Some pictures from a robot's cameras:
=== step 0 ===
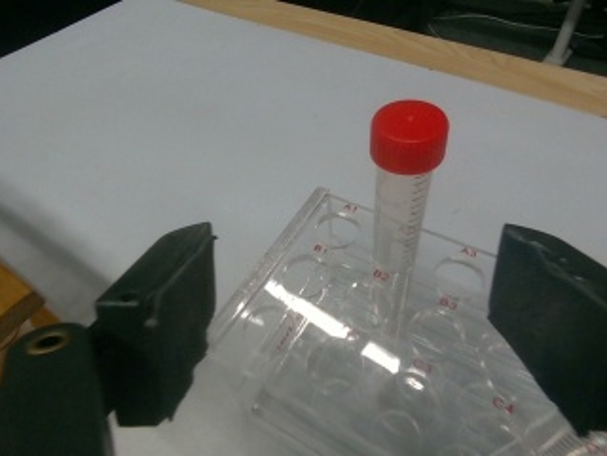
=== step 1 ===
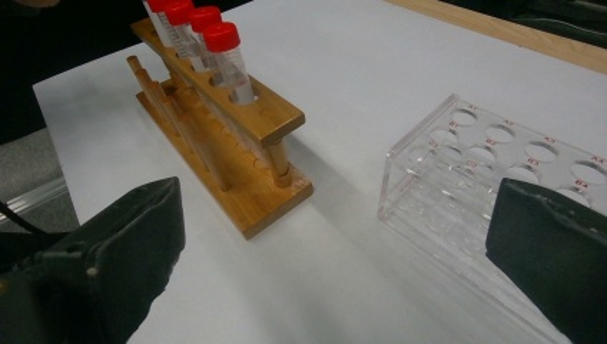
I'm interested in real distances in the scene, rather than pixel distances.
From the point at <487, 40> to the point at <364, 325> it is 0.383 meters.
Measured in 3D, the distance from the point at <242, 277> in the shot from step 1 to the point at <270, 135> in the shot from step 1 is 0.104 meters.
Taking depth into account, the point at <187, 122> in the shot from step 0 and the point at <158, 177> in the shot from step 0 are 0.065 meters apart.
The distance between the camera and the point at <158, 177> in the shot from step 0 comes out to 0.295 meters.
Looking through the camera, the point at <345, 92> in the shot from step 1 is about 0.350 meters away.
